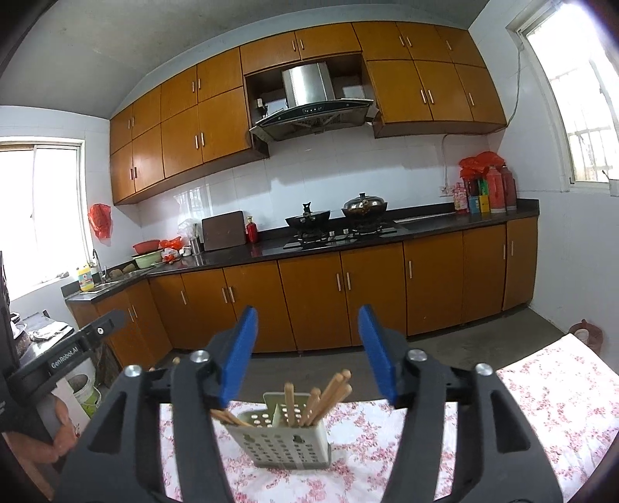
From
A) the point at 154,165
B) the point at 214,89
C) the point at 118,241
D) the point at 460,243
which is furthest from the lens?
the point at 118,241

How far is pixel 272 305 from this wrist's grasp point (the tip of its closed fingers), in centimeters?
141.6

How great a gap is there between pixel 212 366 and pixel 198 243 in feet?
7.120

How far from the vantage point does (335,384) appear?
174 millimetres

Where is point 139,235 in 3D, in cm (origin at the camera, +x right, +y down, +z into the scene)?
(-186.7, -19.2, 213.8)

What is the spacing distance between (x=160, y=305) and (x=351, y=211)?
1.642 meters

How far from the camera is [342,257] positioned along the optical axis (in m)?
1.371

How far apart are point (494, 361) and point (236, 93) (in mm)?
2483

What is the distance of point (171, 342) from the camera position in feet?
5.626

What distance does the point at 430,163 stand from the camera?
169.2 cm

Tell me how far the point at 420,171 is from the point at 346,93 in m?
0.900

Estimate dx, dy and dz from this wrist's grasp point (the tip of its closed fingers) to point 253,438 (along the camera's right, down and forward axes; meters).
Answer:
(-0.076, 0.216, 0.113)

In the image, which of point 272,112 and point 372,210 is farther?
point 272,112

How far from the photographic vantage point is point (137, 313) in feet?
4.641

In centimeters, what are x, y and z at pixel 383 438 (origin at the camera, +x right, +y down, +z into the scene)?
(12.9, 31.7, 29.9)

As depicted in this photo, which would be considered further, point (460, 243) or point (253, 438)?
point (460, 243)

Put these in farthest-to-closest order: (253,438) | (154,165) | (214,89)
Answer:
1. (154,165)
2. (214,89)
3. (253,438)

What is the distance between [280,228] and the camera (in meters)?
1.956

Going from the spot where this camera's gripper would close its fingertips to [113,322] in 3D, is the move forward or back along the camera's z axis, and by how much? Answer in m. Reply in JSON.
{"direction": "forward", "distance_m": 0.022}

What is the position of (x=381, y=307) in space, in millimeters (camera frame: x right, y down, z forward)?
(453, 345, 1409)

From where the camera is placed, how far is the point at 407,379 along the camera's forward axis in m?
0.077

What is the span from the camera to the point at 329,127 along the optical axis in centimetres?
167.8

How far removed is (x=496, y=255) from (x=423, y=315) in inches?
26.12

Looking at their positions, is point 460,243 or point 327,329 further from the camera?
point 327,329

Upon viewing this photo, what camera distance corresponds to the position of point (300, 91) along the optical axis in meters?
1.421

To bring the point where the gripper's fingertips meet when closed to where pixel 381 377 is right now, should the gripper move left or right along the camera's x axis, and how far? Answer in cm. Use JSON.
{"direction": "right", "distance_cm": 3.0}

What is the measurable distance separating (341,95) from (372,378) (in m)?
2.107
